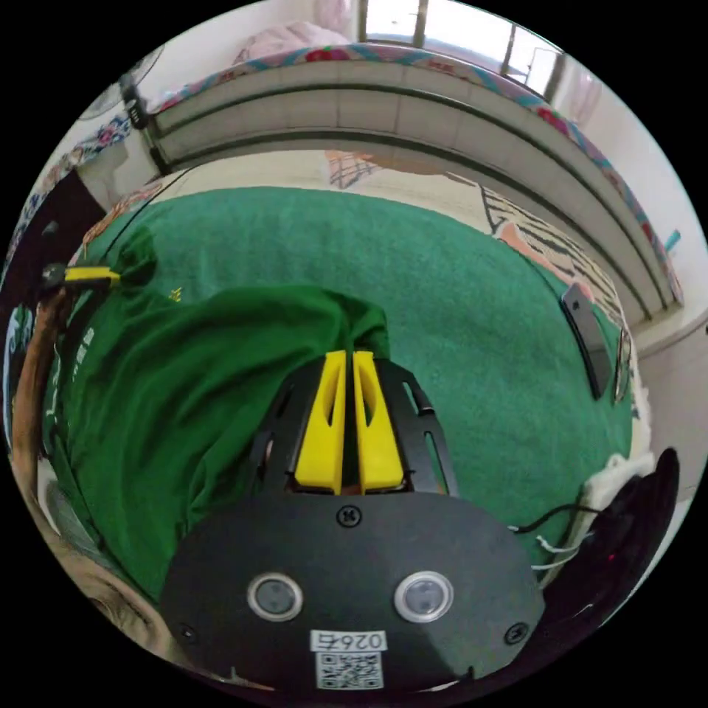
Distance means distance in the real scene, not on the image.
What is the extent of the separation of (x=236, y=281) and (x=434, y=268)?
248mm

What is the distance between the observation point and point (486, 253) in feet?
0.818

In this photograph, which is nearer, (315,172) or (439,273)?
(439,273)

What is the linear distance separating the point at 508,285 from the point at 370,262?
0.654 ft

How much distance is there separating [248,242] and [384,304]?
20.6 centimetres

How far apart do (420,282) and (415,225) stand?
10.1 centimetres

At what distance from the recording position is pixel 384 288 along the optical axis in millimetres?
224

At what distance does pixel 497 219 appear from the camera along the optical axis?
0.307m

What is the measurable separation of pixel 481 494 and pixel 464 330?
187mm

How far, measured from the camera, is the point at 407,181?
32.0 cm

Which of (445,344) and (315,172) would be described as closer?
(445,344)

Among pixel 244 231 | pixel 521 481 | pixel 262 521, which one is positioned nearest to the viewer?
pixel 262 521

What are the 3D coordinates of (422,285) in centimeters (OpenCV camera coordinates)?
(7.7, -8.4, 22.7)

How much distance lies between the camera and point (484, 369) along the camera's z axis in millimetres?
209

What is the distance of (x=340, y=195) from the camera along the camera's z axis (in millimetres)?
266

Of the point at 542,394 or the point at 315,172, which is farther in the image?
the point at 315,172

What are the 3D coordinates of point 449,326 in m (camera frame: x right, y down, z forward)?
(0.103, -0.034, 0.217)

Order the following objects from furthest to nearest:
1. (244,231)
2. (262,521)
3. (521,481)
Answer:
1. (244,231)
2. (521,481)
3. (262,521)

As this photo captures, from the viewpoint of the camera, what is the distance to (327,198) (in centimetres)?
26.2

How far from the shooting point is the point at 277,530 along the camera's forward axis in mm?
40

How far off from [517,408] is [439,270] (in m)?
0.195

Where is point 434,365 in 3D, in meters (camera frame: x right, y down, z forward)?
(0.080, 0.009, 0.206)

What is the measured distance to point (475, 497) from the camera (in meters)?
0.172
